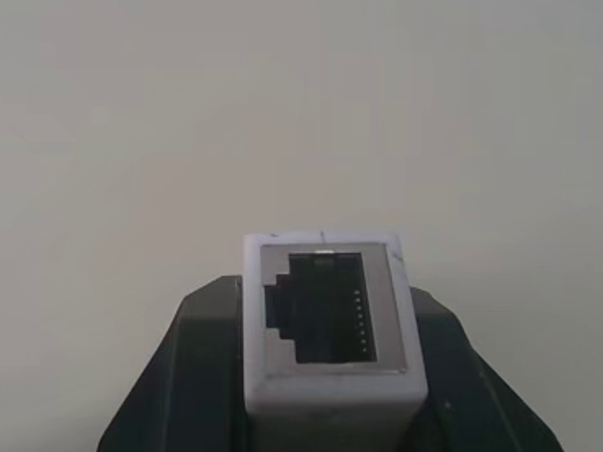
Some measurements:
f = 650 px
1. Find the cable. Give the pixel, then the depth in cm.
Not in the image
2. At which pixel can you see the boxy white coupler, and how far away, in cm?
<329, 335>, 7.0cm
